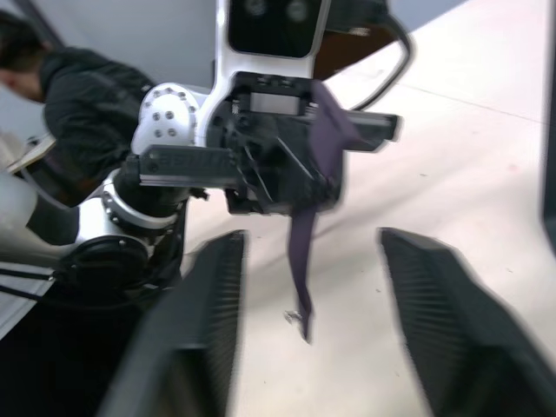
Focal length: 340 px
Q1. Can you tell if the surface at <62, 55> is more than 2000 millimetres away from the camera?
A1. No.

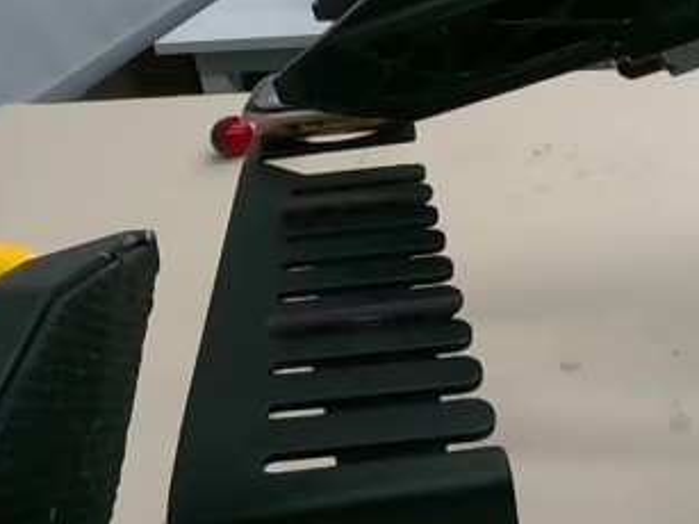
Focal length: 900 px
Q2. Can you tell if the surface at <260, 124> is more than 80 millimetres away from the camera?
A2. Yes.

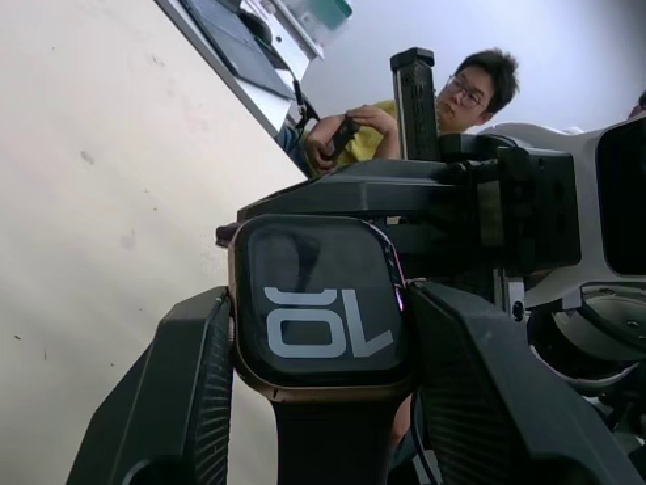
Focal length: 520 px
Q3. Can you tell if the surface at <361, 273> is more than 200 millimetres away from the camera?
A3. No.

